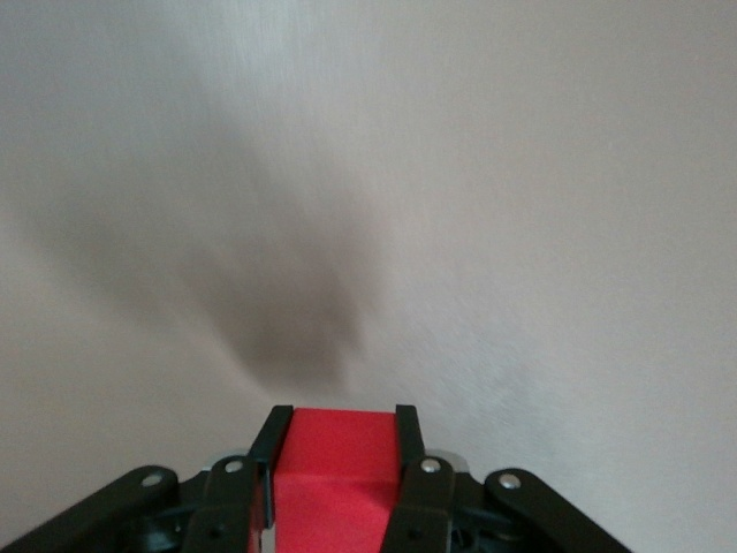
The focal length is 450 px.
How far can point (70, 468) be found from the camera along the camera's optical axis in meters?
0.205

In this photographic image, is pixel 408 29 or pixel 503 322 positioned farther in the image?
pixel 503 322

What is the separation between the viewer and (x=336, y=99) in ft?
0.583

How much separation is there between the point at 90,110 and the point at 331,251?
11.0cm

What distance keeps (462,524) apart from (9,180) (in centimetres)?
20.7

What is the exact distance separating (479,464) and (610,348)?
8.4 centimetres

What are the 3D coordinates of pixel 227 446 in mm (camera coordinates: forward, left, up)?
(207, 67, -77)

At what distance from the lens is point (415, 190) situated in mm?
187

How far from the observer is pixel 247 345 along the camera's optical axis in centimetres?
19.8

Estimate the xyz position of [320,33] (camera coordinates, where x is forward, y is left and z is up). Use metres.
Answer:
(0.173, 0.020, 0.096)

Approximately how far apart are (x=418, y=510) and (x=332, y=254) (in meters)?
0.118

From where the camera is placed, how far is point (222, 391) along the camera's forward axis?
202mm

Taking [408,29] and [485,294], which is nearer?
[408,29]

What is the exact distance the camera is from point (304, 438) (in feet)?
0.440

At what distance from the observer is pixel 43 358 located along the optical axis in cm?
19.4

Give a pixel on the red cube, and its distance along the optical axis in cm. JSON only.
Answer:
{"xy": [334, 483], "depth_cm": 12.0}

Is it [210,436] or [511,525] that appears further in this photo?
[210,436]

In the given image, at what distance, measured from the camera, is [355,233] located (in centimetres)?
18.9
